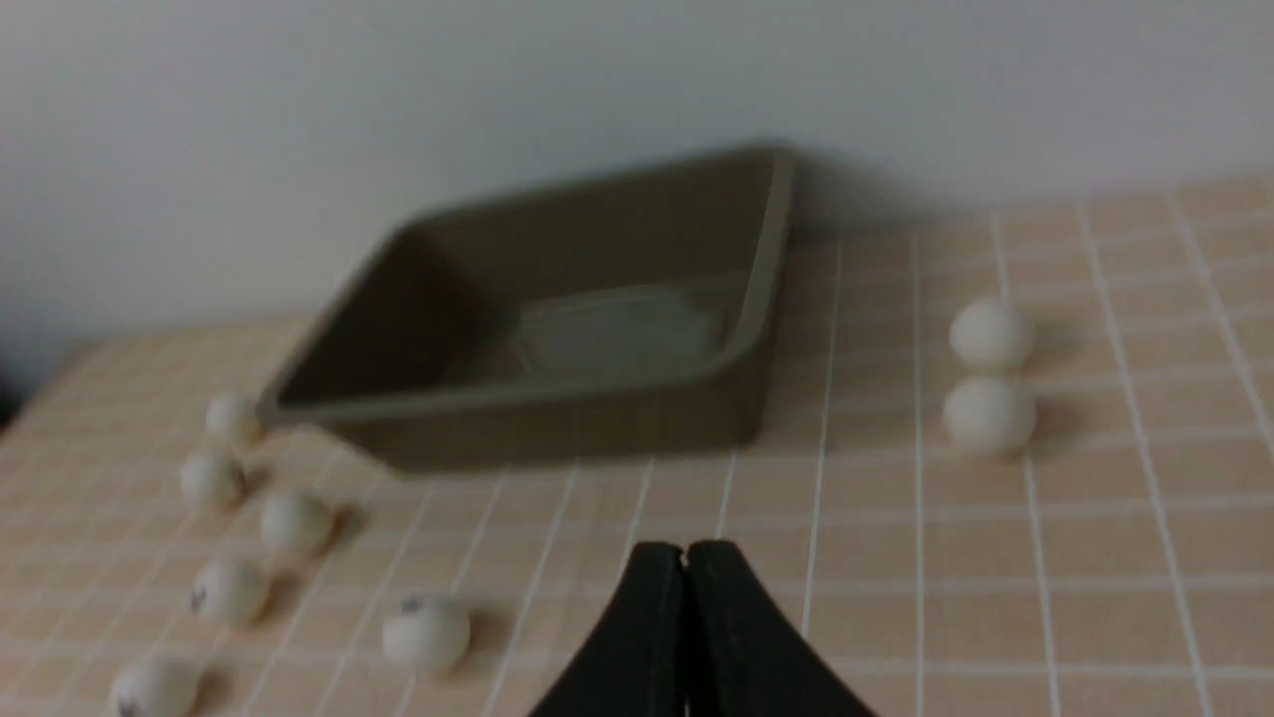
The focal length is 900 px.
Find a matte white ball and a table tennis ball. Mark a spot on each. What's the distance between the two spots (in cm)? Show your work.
Matte white ball: pixel (426, 630), depth ≈ 42.2 cm
Table tennis ball: pixel (988, 411), depth ≈ 40.1 cm
Offset in the image plane ≈ 27.4 cm
Depth offset = 42.2 − 40.1 = 2.1 cm
Straight-line distance = √(offset in the image plane² + depth offset²) = √(27.4² + 2.1²) = 27.5 cm
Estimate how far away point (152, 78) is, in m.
0.657
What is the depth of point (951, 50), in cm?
50.8
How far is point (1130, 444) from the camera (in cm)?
40.2
